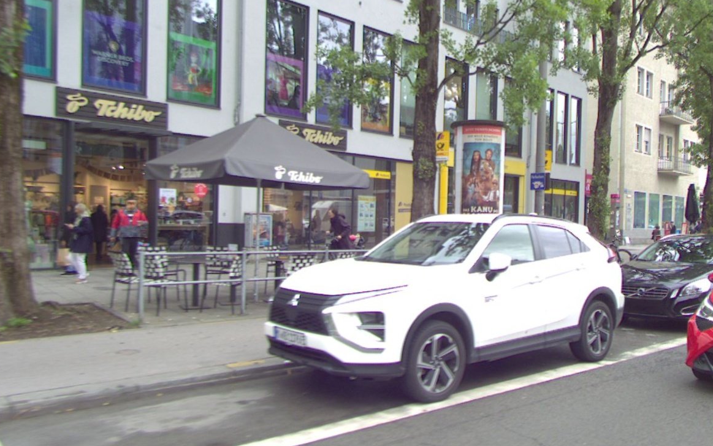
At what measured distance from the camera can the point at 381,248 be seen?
6839mm

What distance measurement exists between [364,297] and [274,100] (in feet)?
47.8

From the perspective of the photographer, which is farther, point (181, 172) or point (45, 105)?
point (45, 105)

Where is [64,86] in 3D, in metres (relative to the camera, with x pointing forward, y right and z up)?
(14.99, -6.92, 3.13)

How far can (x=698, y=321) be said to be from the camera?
5762mm

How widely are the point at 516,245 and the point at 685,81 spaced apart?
2167 cm

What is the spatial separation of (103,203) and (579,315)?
20.2m

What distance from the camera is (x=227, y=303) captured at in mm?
9960

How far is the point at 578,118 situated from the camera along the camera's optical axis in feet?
104

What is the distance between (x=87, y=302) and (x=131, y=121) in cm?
707

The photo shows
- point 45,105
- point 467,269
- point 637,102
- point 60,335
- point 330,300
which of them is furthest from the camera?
point 637,102

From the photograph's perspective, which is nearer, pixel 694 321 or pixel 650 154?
pixel 694 321

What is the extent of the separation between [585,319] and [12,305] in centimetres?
715

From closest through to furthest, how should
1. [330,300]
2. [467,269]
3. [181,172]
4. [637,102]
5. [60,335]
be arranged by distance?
[330,300] → [467,269] → [60,335] → [181,172] → [637,102]

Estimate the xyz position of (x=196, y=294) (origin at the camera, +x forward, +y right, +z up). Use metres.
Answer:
(11.06, -2.83, -1.23)

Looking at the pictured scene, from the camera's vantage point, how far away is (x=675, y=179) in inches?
1789

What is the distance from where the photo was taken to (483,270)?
5829mm

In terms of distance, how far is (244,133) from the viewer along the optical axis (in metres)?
9.53

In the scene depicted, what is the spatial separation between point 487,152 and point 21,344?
1178cm

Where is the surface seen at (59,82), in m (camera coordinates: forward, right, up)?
(14.86, -6.98, 3.18)

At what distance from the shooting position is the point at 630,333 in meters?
8.57

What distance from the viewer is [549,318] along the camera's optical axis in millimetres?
6208
